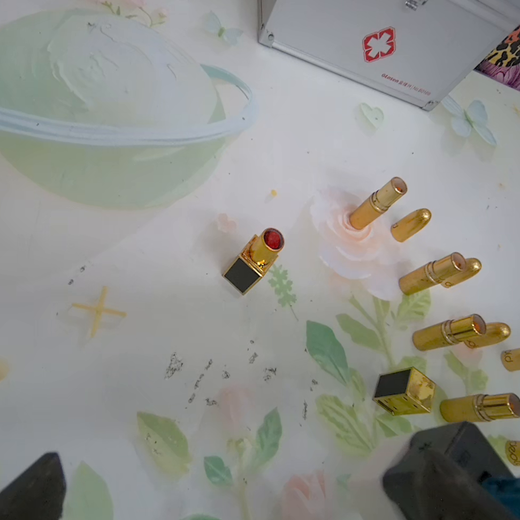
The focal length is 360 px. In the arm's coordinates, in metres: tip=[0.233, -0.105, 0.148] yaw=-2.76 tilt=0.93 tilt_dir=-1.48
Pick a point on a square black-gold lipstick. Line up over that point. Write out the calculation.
Square black-gold lipstick: at (256, 259)
Spot straight below the gripper: (160, 451)
Gap right in the picture ≈ 0.050 m
Gap up in the picture ≈ 0.114 m
Picture right, in the arm's axes = (cos(yaw), sin(yaw)) = (cos(-2.76), sin(-2.76)) = (-0.928, -0.372)
Picture up, in the arm's axes = (-sin(yaw), cos(yaw)) = (0.372, -0.928)
Move = gap right × picture right + gap up × picture up = 0.050 × (-0.928, -0.372) + 0.114 × (0.372, -0.928) = (-0.004, -0.124) m
Goal = tip + move = (0.233, -0.105) + (-0.004, -0.124) = (0.229, -0.229) m
Length of the move = √((-0.004)² + (-0.124)²) = 0.124 m
Already lined up (within 0.02 m)? 0.124 ≥ 0.02, so no
